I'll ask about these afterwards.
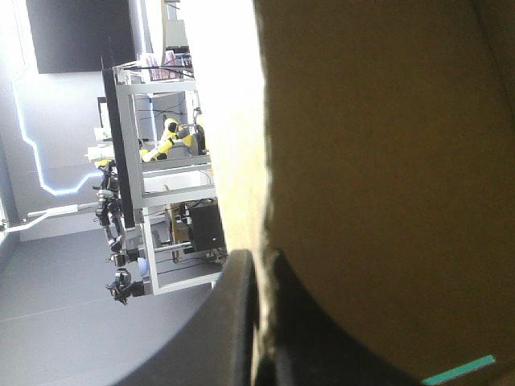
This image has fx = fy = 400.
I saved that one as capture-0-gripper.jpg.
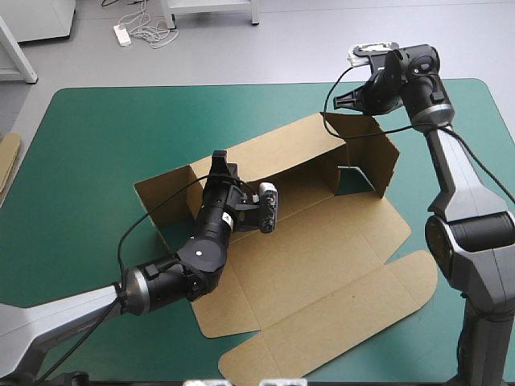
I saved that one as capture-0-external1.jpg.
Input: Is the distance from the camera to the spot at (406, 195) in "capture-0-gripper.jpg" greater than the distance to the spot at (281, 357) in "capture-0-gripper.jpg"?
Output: yes
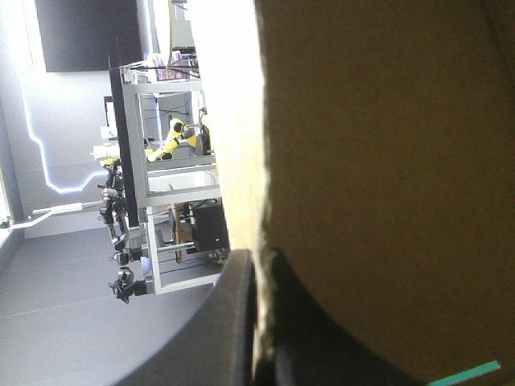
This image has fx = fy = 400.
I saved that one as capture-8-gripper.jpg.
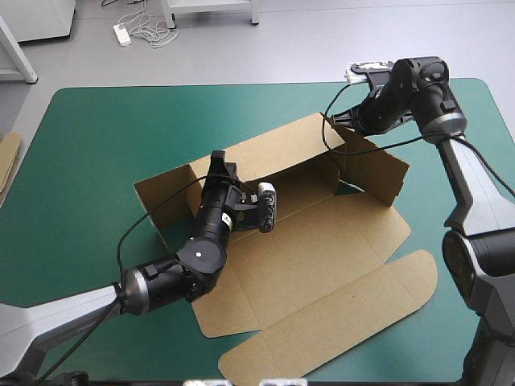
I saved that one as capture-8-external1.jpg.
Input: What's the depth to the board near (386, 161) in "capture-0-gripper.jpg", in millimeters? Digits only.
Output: 113
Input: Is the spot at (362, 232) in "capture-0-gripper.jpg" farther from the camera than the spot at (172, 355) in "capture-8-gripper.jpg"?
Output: yes
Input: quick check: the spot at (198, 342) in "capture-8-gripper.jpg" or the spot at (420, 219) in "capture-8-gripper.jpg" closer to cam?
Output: spot at (198, 342) in "capture-8-gripper.jpg"
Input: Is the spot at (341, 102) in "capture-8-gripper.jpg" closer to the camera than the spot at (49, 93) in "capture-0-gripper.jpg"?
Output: yes
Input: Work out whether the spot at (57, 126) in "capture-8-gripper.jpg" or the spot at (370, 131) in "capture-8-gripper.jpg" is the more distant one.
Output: spot at (57, 126) in "capture-8-gripper.jpg"
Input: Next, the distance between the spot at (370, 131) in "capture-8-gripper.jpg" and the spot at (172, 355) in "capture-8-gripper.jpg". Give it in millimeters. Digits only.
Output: 77
